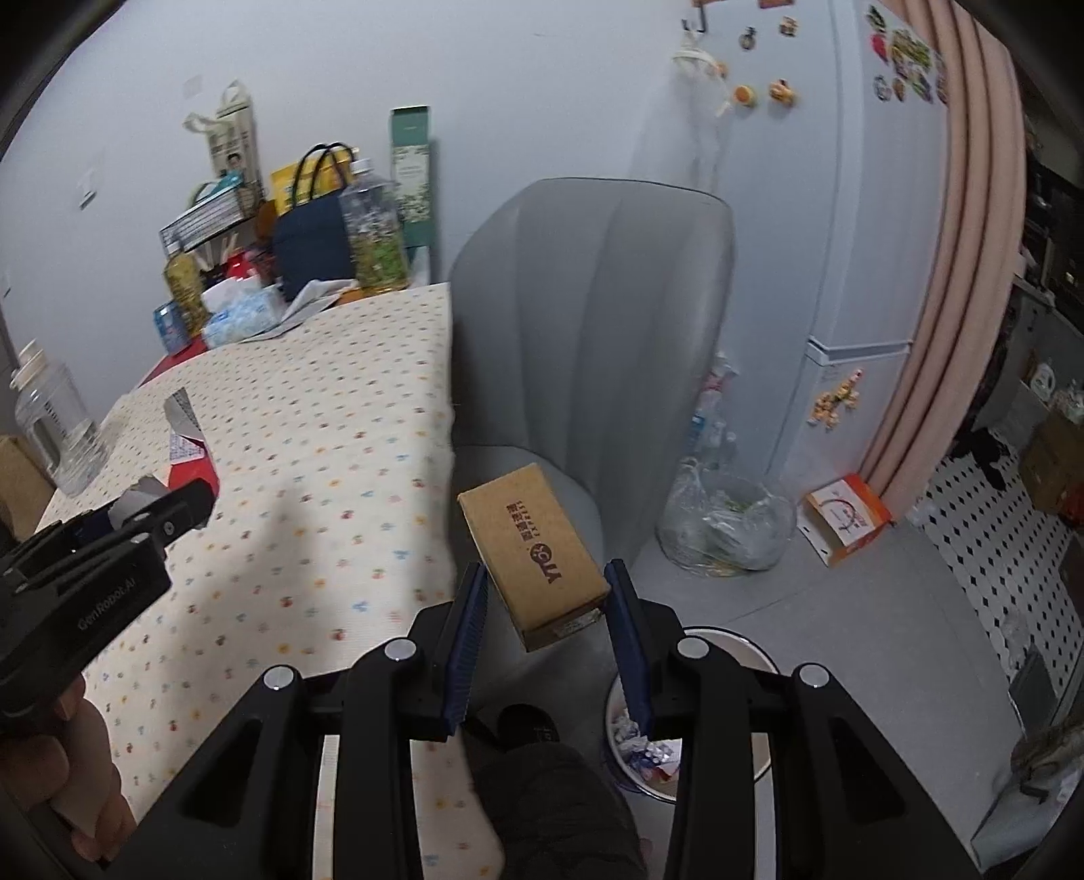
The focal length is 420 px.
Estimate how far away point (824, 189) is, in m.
0.530
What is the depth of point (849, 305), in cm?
63.2
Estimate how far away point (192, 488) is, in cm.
13.2
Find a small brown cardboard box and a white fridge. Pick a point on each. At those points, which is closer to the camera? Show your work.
Small brown cardboard box: at (551, 585), depth ~ 10.3 cm
White fridge: at (833, 181), depth ~ 49.8 cm
Comparison: 10.3 < 49.8
Closer to the camera: small brown cardboard box
